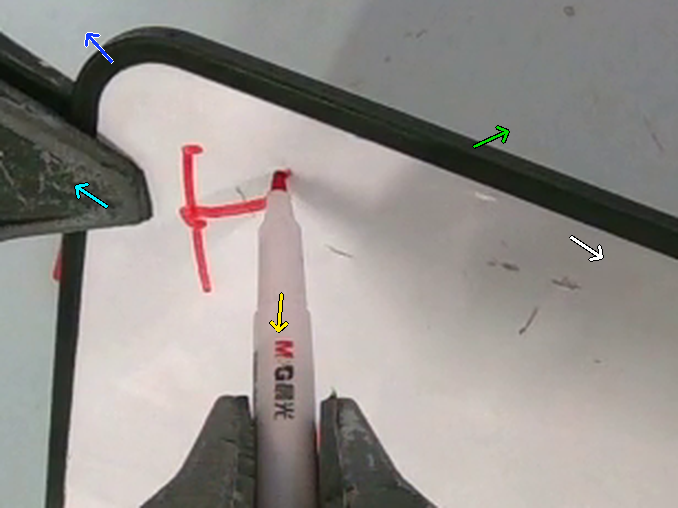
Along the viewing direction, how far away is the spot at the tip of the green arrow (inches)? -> 14.2
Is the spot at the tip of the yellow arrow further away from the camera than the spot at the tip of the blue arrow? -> nope
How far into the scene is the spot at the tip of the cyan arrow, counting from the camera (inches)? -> 7.6
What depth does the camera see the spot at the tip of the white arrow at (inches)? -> 6.7
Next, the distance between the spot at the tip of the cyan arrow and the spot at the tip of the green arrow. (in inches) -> 8.1
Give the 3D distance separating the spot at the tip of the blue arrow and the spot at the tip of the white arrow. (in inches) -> 10.2
